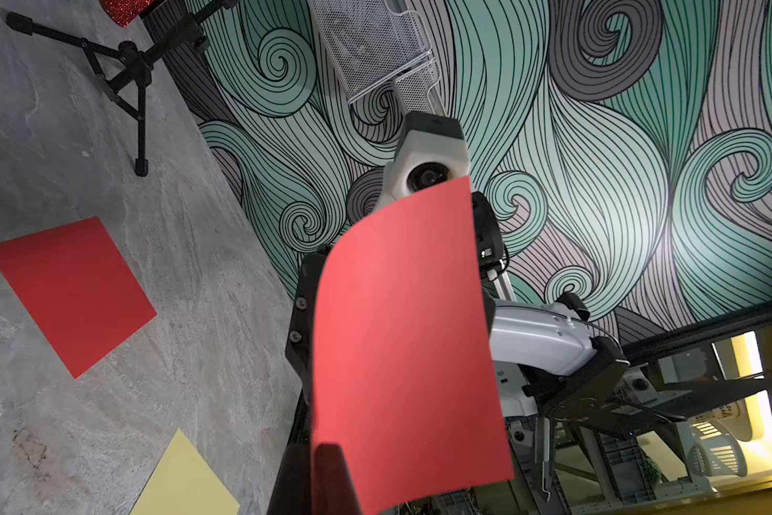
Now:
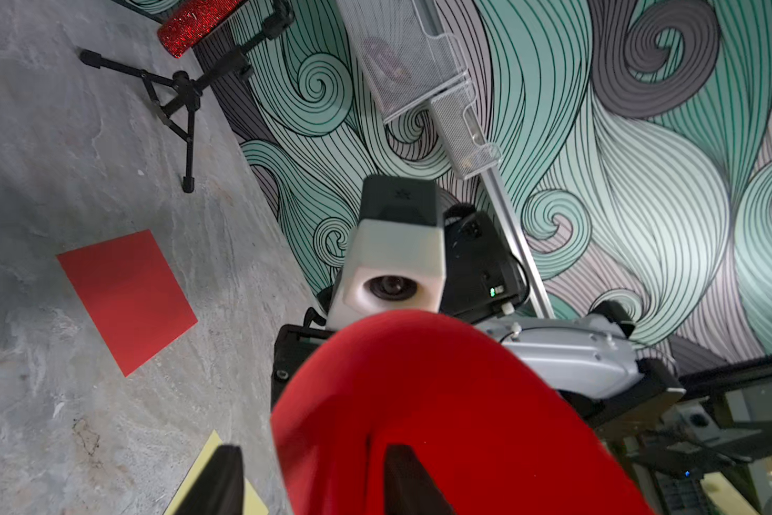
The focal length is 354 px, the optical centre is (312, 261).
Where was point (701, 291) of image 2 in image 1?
[643, 266]
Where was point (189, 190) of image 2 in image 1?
[142, 173]
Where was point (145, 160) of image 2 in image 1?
[90, 140]
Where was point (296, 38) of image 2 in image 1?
[255, 11]
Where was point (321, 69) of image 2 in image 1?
[283, 46]
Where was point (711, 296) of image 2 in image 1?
[651, 270]
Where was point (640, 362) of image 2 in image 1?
[593, 339]
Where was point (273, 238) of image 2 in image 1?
[237, 224]
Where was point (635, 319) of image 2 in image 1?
[586, 294]
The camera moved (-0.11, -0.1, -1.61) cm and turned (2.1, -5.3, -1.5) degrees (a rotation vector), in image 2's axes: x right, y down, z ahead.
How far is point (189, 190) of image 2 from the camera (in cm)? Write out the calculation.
Same point in image 1: (142, 173)
Lens distortion: small
Without the rotation = (142, 173) rotated by (-2.1, 5.3, 1.5) degrees = (184, 186)
Disparity in x = 184 − 189 = -5 px, too small to triangulate
Estimated depth ≈ 51.5 cm
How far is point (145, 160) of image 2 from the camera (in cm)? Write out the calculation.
Same point in image 1: (90, 140)
Lens distortion: small
Without the rotation = (90, 140) rotated by (-2.1, 5.3, 1.5) degrees = (138, 155)
Disparity in x = 138 − 145 = -7 px, too small to triangulate
Estimated depth ≈ 46.5 cm
